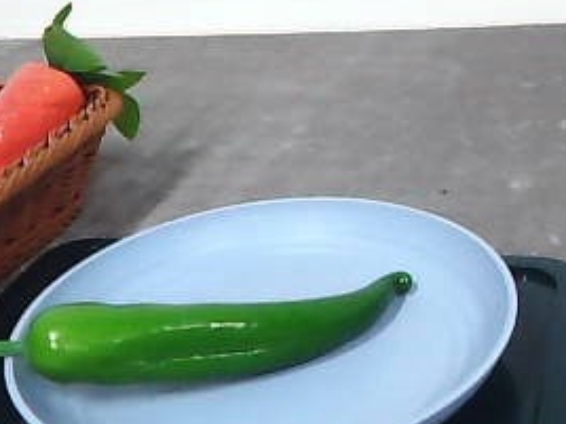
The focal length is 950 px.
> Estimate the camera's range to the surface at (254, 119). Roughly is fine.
About 638 mm.
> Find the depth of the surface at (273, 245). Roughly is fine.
About 454 mm.
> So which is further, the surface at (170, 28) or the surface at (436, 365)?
The surface at (170, 28).
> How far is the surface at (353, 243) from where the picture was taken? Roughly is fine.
About 442 mm.
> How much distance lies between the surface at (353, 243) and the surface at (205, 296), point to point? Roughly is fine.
About 73 mm.
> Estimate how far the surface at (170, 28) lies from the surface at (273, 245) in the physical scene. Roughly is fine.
About 421 mm.
